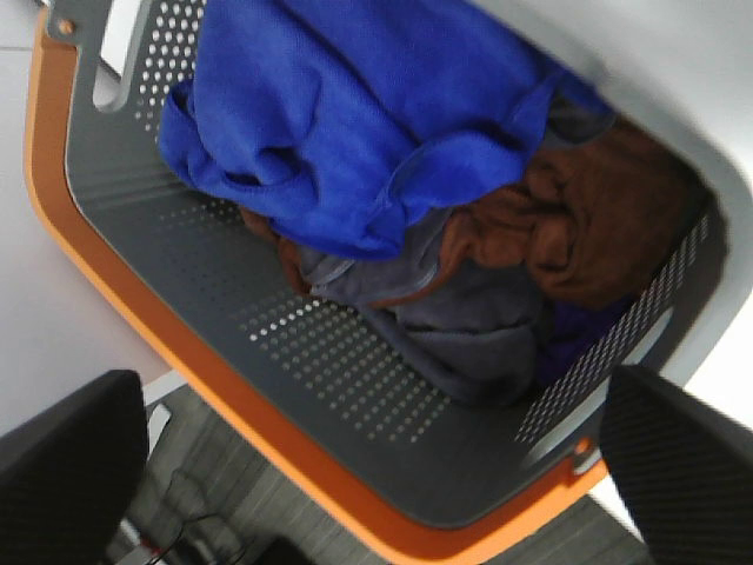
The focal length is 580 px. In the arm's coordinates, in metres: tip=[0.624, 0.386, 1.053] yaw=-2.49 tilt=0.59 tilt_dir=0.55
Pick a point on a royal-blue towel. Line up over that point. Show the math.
Royal-blue towel: at (354, 112)
Where the gripper would land: (636, 188)
Gap right in the picture ≈ -0.166 m
Gap up in the picture ≈ 0.041 m
Picture right, in the arm's axes = (cos(yaw), sin(yaw)) = (cos(-2.49), sin(-2.49)) = (-0.795, -0.606)
Picture up, in the arm's axes = (-sin(yaw), cos(yaw)) = (0.606, -0.795)
Move = gap right × picture right + gap up × picture up = -0.166 × (-0.795, -0.606) + 0.041 × (0.606, -0.795) = (0.157, 0.068) m
Target = tip + move = (0.624, 0.386) + (0.157, 0.068) = (0.781, 0.454) m
Length of the move = √(0.157² + 0.068²) = 0.171 m
Lined up before the move (within 0.02 m)? 0.171 ≥ 0.02, so no
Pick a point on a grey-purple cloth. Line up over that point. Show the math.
Grey-purple cloth: at (471, 324)
Where the gripper would land: (636, 188)
Gap right in the picture ≈ -0.087 m
Gap up in the picture ≈ -0.101 m
Picture right, in the arm's axes = (cos(yaw), sin(yaw)) = (cos(-2.49), sin(-2.49)) = (-0.795, -0.606)
Picture up, in the arm's axes = (-sin(yaw), cos(yaw)) = (0.606, -0.795)
Move = gap right × picture right + gap up × picture up = -0.087 × (-0.795, -0.606) + (-0.101) × (0.606, -0.795) = (0.008, 0.133) m
Target = tip + move = (0.624, 0.386) + (0.008, 0.133) = (0.632, 0.519) m
Length of the move = √(0.008² + 0.133²) = 0.133 m
Lined up before the move (within 0.02 m)? 0.133 ≥ 0.02, so no
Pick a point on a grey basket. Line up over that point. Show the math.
Grey basket: at (178, 247)
Where the gripper would land: (636, 188)
Gap right in the picture ≈ -0.282 m
Gap up in the picture ≈ -0.059 m
Picture right, in the arm's axes = (cos(yaw), sin(yaw)) = (cos(-2.49), sin(-2.49)) = (-0.795, -0.606)
Picture up, in the arm's axes = (-sin(yaw), cos(yaw)) = (0.606, -0.795)
Move = gap right × picture right + gap up × picture up = -0.282 × (-0.795, -0.606) + (-0.059) × (0.606, -0.795) = (0.188, 0.218) m
Target = tip + move = (0.624, 0.386) + (0.188, 0.218) = (0.812, 0.604) m
Length of the move = √(0.188² + 0.218²) = 0.288 m
Lined up before the move (within 0.02 m)? 0.288 ≥ 0.02, so no
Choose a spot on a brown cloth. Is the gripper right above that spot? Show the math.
Brown cloth: at (577, 225)
Where the gripper would land: (636, 188)
Gap right in the picture ≈ -0.031 m
Gap up in the picture ≈ -0.028 m
Picture right, in the arm's axes = (cos(yaw), sin(yaw)) = (cos(-2.49), sin(-2.49)) = (-0.795, -0.606)
Picture up, in the arm's axes = (-sin(yaw), cos(yaw)) = (0.606, -0.795)
Move = gap right × picture right + gap up × picture up = -0.031 × (-0.795, -0.606) + (-0.028) × (0.606, -0.795) = (0.008, 0.041) m
Target = tip + move = (0.624, 0.386) + (0.008, 0.041) = (0.632, 0.427) m
Length of the move = √(0.008² + 0.041²) = 0.042 m
Lined up (within 0.02 m)? 0.042 ≥ 0.02, so no
